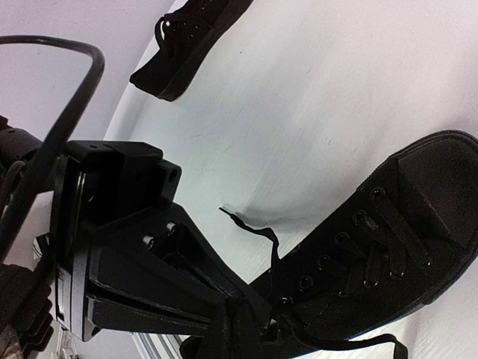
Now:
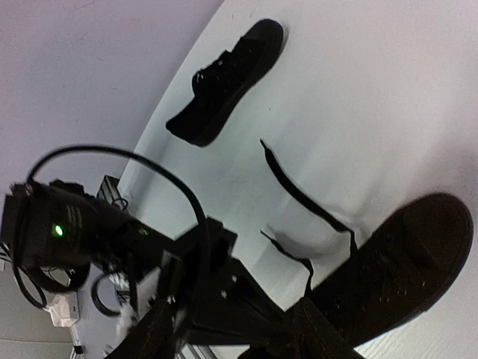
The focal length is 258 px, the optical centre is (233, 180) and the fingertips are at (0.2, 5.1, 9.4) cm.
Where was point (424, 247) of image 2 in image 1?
[430, 207]
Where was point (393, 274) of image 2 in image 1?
[384, 246]
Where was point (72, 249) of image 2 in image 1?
out of view
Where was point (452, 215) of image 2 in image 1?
[471, 159]
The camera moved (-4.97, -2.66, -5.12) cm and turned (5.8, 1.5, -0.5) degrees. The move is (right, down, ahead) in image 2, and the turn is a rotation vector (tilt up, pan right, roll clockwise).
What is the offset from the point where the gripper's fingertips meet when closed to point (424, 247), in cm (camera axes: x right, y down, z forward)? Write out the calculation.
Match in image 1: (430, 207)
Lens distortion: too large to triangulate
Depth by eye ~ 15.8 cm
Right of the camera ~ 14.9 cm
Down from the camera ~ 5.2 cm
Offset = (right, down, depth) - fingertips = (14.9, 5.2, 15.8) - (0.2, 5.1, 9.4) = (14.7, 0.1, 6.4) cm
Between the fingers? no
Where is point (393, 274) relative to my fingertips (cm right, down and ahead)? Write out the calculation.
Match in image 1: (384, 246)
Lens distortion: too large to triangulate
Depth by eye ~ 16.8 cm
Right of the camera ~ 12.7 cm
Down from the camera ~ 7.5 cm
Offset = (right, down, depth) - fingertips = (12.7, 7.5, 16.8) - (0.2, 5.1, 9.4) = (12.5, 2.4, 7.4) cm
Between the fingers? no
